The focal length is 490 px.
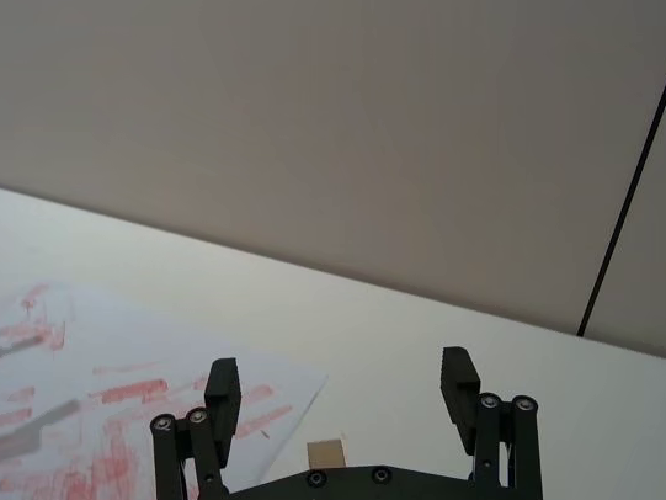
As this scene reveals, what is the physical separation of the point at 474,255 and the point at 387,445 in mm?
187

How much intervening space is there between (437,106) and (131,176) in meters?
0.323

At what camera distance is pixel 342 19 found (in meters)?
0.376

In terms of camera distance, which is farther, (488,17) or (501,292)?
(501,292)

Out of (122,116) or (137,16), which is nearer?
(137,16)

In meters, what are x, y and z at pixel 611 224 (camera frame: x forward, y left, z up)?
(0.374, -0.216, 0.020)

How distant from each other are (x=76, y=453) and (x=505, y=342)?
0.303m

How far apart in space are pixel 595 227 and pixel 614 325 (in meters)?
0.090

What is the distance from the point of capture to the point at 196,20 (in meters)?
0.416

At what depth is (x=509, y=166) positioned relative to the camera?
0.380 m

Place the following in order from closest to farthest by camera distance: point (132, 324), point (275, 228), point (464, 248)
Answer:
point (132, 324) < point (464, 248) < point (275, 228)

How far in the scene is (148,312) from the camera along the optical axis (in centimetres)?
39.6

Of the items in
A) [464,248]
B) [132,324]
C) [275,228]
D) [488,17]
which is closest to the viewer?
[488,17]

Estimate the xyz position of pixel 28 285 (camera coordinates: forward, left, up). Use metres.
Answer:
(0.420, 0.267, -0.031)

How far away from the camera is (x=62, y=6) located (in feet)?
1.487

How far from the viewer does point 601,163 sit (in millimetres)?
359

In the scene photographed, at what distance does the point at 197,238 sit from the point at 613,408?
0.395 m

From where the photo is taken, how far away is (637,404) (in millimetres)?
333

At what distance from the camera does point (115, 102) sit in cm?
47.7

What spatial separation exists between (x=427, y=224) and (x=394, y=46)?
148 mm

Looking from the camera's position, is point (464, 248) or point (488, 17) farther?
point (464, 248)

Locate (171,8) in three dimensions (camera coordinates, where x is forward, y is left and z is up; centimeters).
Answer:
(41.9, 14.2, 21.3)

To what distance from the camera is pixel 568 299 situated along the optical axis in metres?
0.408
